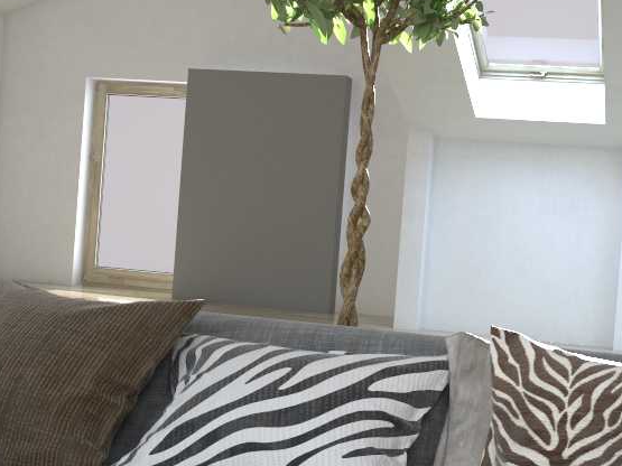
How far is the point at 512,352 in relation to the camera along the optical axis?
1563mm

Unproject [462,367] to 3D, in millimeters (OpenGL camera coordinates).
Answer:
(268, -240, -1745)

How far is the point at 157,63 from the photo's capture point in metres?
10.3

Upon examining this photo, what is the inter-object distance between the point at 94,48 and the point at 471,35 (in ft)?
15.1

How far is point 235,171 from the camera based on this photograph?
971 cm

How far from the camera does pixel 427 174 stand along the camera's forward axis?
8388 mm

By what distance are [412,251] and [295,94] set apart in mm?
2095

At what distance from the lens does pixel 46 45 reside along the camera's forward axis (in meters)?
10.8

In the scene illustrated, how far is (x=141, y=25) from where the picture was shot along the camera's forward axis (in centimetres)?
1041

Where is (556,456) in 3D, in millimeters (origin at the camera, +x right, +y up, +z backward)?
(350, -320, -1389)

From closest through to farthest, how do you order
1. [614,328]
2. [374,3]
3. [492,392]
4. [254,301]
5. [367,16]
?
[492,392], [367,16], [374,3], [614,328], [254,301]

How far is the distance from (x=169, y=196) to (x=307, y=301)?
2.04 meters

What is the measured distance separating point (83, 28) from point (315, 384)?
9.53 metres

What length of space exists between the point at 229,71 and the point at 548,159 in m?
3.30

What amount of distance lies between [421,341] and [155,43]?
8.91m

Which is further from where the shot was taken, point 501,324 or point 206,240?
point 206,240

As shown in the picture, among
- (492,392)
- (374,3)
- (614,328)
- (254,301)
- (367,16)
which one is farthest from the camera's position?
(254,301)

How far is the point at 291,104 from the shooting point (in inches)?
376

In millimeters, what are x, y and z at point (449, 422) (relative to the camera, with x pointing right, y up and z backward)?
(238, -326, -1689)

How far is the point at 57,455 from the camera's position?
175 cm

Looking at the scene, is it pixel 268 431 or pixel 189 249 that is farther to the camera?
pixel 189 249

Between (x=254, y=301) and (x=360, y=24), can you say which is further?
(x=254, y=301)

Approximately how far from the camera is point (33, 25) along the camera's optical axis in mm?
10817
